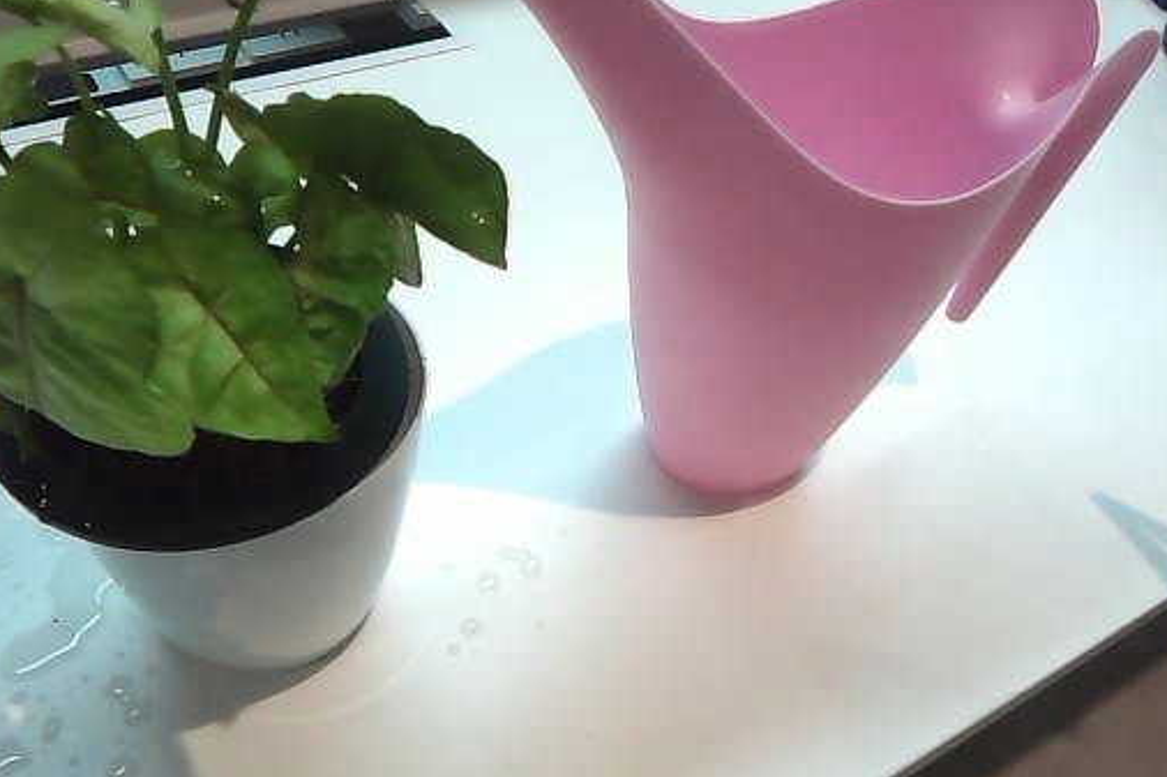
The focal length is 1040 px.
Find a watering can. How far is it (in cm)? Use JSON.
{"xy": [815, 229], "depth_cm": 32.7}
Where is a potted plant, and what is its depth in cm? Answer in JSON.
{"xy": [190, 356], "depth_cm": 23.9}
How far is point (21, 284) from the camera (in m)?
0.199
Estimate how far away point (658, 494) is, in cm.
49.7
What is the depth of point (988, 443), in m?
0.541
